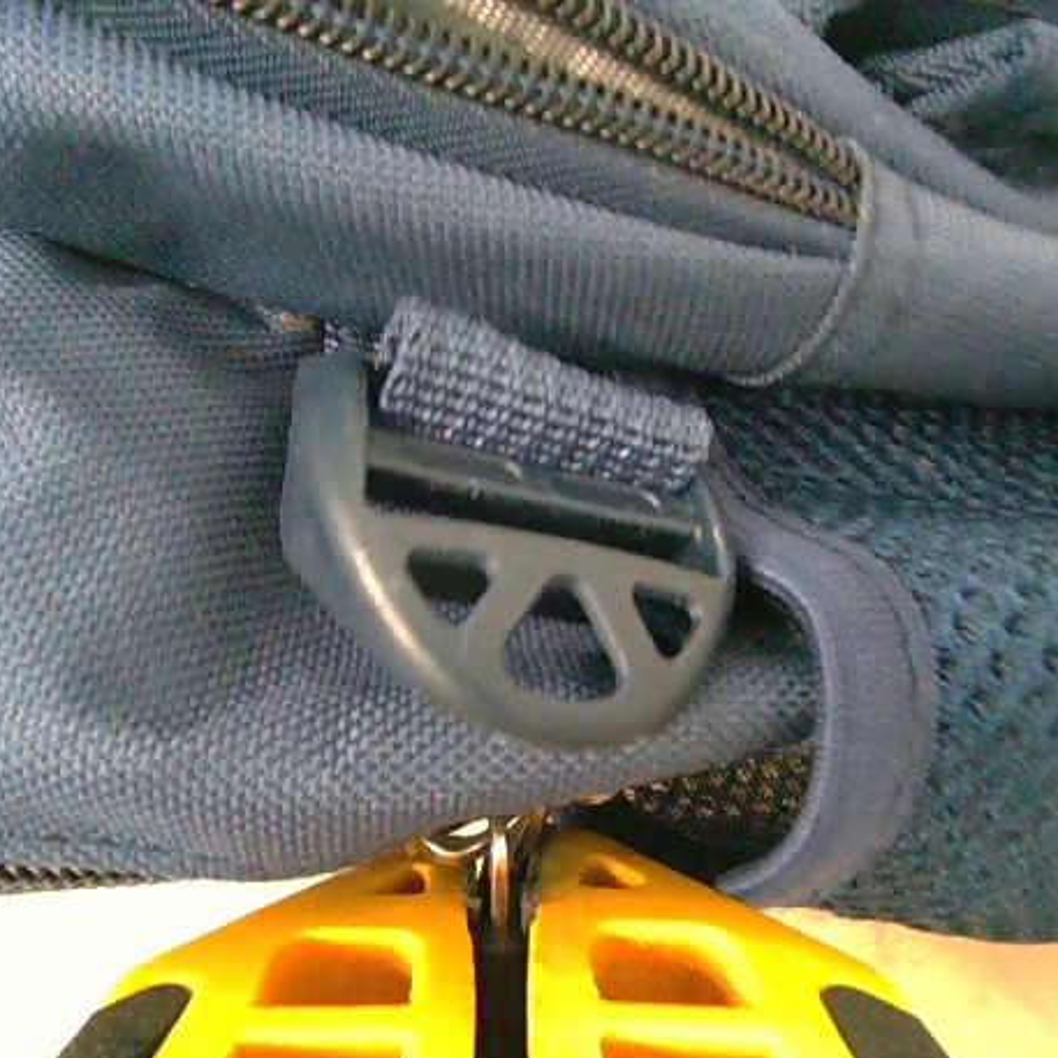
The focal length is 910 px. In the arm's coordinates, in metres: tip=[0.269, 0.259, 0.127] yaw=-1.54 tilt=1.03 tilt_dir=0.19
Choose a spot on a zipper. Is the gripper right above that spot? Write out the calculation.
Zipper: at (600, 70)
Going straight down, the gripper lands at: (518, 897)
Offset right in the picture ≈ 0.021 m
Offset up in the picture ≈ 0.047 m
Picture right, in the arm's axes = (cos(yaw), sin(yaw)) = (cos(-1.54), sin(-1.54)) = (0.031, -1.000)
Picture up, in the arm's axes = (-sin(yaw), cos(yaw)) = (1.000, 0.031)
Move = offset right × picture right + offset up × picture up = 0.021 × (0.031, -1.000) + 0.047 × (1.000, 0.031) = (0.048, -0.020) m
Goal = tip + move = (0.269, 0.259) + (0.048, -0.020) = (0.317, 0.239) m
Length of the move = √(0.048² + (-0.020)²) = 0.052 m
Lined up (within 0.02 m)? 0.052 ≥ 0.02, so no
